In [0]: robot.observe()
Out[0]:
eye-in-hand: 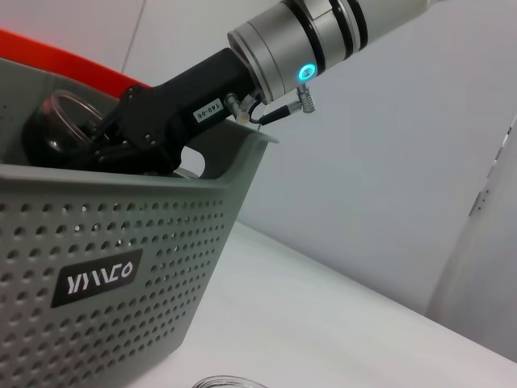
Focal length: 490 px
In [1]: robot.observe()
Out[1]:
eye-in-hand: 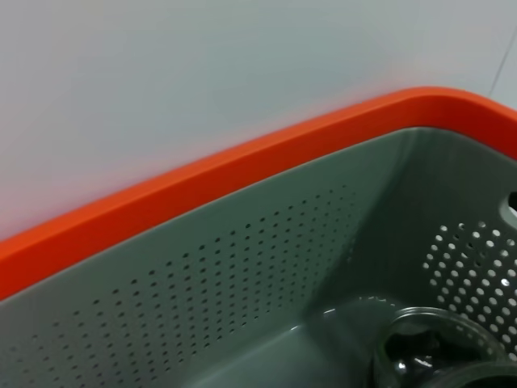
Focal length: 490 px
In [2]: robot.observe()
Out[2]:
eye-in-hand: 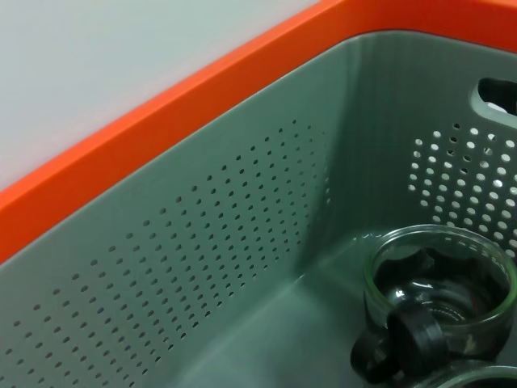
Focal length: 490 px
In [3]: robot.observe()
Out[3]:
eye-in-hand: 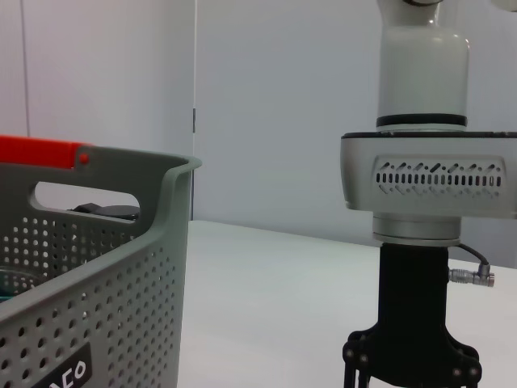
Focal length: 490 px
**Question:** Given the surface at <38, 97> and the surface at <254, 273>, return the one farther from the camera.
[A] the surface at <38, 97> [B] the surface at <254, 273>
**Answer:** B

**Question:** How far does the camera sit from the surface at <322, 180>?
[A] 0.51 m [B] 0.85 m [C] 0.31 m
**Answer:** B

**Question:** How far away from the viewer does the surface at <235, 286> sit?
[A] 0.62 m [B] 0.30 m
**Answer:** A

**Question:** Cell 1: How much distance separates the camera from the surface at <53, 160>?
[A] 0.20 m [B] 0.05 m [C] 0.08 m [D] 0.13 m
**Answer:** A

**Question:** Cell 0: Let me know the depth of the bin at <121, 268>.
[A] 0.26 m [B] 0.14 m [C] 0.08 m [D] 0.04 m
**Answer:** A

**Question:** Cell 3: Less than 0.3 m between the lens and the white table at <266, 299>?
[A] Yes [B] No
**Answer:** B

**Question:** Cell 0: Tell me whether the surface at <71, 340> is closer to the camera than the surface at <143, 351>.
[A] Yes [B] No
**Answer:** A

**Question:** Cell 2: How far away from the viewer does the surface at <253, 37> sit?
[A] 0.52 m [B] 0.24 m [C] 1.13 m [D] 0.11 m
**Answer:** B

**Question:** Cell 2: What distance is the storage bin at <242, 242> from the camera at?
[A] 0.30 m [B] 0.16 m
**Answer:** A

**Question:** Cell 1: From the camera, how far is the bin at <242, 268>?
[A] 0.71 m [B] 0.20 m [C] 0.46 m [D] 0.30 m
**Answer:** D

